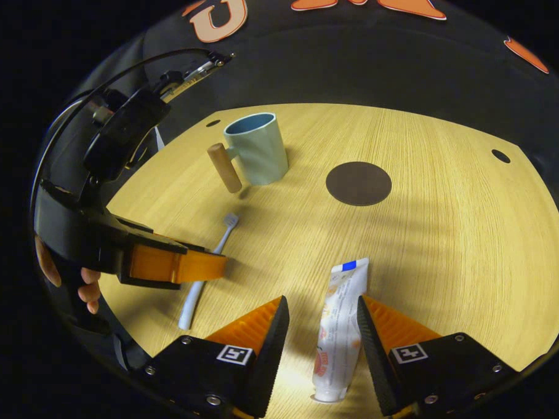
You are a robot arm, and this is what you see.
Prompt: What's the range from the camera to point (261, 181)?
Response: About 27.1 cm.

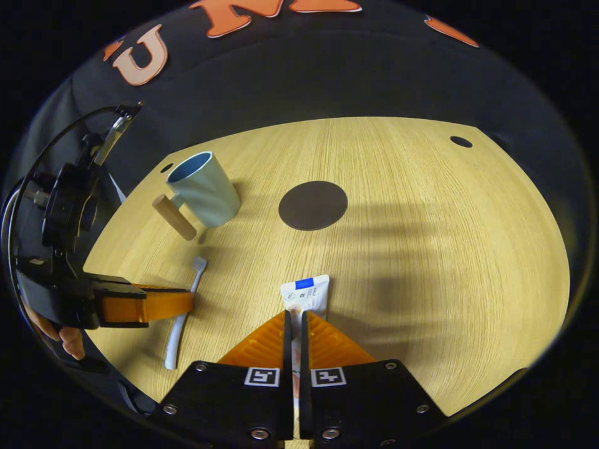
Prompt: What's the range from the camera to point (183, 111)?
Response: About 44.1 cm.

